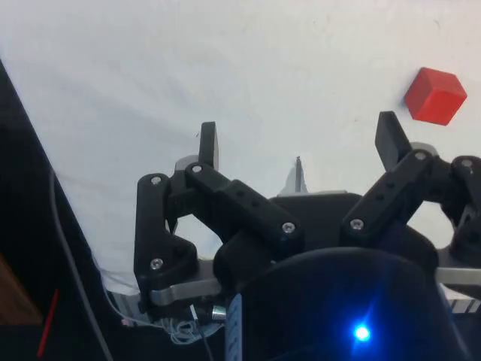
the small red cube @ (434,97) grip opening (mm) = 66
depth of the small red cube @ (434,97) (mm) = 568
